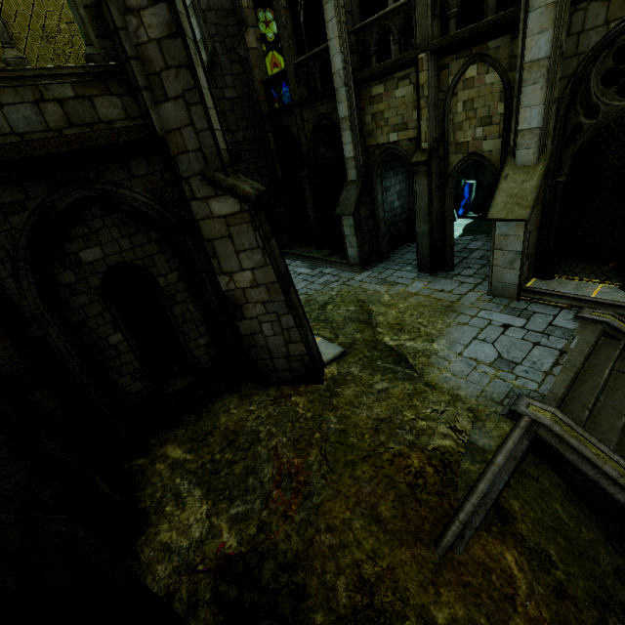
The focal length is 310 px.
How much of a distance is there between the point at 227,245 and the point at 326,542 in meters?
4.90

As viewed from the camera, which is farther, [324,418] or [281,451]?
[324,418]

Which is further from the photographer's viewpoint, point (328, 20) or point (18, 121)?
point (328, 20)

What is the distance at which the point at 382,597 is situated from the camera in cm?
361

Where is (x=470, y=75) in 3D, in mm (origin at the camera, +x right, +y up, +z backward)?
(4195, 6299, -8312)

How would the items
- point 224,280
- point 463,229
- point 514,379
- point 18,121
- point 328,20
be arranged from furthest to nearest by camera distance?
point 463,229 > point 328,20 > point 514,379 > point 224,280 > point 18,121

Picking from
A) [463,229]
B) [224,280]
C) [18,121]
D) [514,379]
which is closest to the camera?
[18,121]

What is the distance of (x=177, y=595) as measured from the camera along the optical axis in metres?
4.03

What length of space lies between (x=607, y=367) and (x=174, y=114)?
9.49 metres

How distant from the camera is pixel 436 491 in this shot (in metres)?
4.77

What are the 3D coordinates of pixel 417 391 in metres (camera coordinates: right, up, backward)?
(2.19, -1.64, -6.53)

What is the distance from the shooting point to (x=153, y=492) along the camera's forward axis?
17.7 ft

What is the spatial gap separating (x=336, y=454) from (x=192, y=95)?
6.13 m

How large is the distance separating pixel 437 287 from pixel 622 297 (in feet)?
14.8

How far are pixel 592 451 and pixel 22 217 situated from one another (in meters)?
9.40

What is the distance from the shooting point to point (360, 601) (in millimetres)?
3604

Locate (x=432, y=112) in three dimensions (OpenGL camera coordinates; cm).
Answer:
(355, 592, -927)

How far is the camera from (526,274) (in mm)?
8914

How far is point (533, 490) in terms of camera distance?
5.11 metres

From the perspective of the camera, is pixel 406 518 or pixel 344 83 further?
pixel 344 83

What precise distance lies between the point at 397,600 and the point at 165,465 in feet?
14.4

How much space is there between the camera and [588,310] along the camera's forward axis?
770 centimetres

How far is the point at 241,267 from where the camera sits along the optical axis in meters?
5.91
